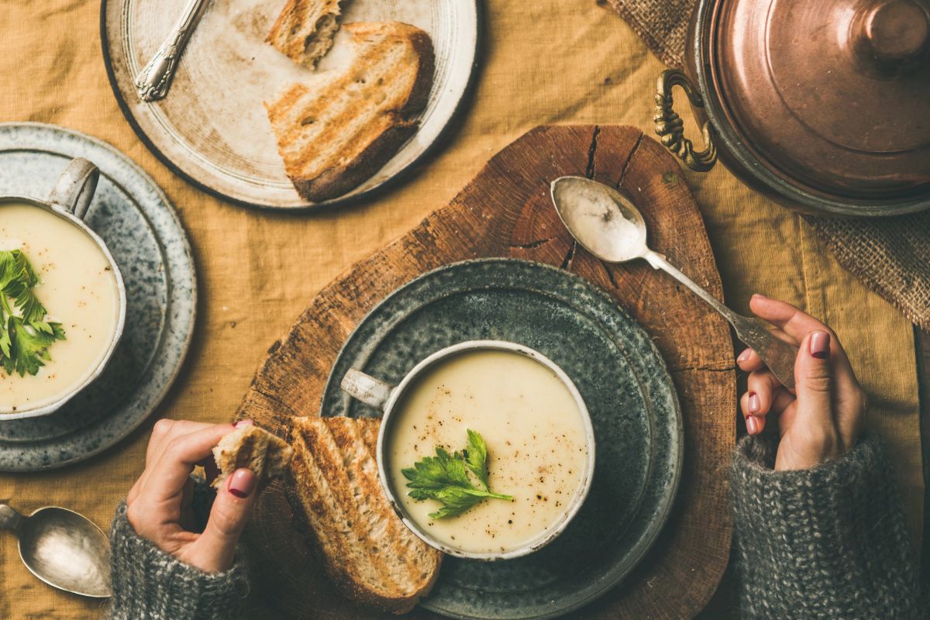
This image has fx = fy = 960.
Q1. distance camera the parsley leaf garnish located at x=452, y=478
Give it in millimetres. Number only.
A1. 530

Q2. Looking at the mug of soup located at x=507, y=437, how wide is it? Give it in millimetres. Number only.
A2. 123

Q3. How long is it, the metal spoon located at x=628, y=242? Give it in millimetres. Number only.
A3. 187

